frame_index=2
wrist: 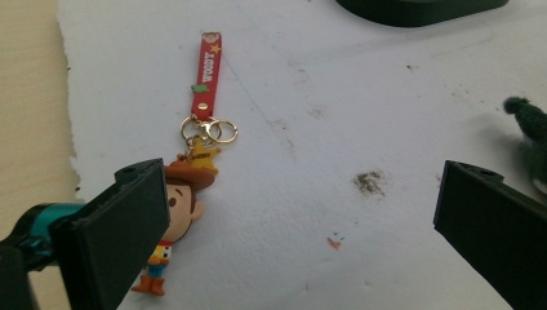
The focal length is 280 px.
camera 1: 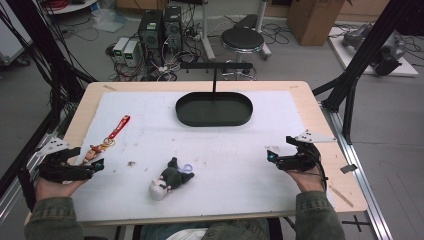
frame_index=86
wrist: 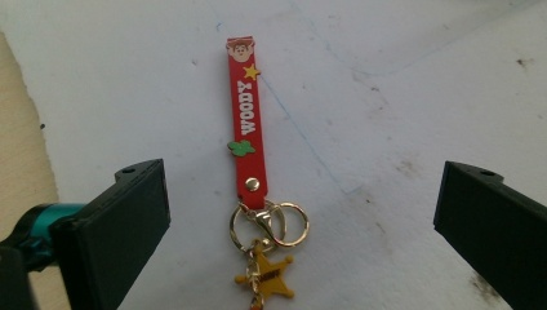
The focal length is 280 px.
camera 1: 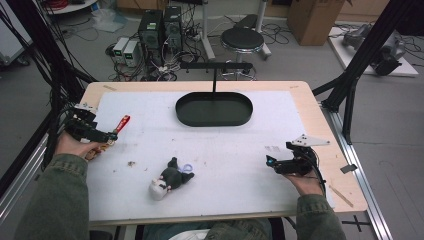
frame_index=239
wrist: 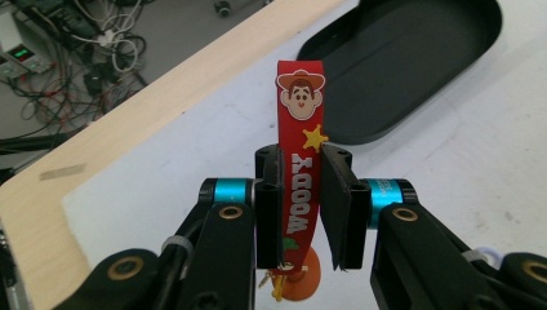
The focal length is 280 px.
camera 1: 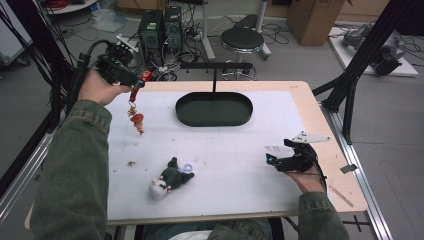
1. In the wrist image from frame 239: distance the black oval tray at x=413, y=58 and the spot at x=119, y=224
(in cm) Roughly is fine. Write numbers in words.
forty-three centimetres
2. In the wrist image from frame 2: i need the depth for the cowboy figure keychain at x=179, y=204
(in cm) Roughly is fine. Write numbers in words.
sixteen centimetres
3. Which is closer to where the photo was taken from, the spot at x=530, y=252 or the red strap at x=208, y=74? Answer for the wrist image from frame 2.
the spot at x=530, y=252
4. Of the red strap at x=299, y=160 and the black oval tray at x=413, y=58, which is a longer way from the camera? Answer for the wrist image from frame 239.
the black oval tray
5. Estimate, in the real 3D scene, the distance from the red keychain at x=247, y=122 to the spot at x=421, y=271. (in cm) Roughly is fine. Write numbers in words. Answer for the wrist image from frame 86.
twelve centimetres
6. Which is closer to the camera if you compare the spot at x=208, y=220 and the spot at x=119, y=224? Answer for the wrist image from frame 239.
the spot at x=208, y=220
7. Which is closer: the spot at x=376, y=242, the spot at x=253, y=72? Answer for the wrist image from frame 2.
the spot at x=376, y=242
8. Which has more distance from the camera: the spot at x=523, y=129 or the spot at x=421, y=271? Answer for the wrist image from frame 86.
the spot at x=523, y=129
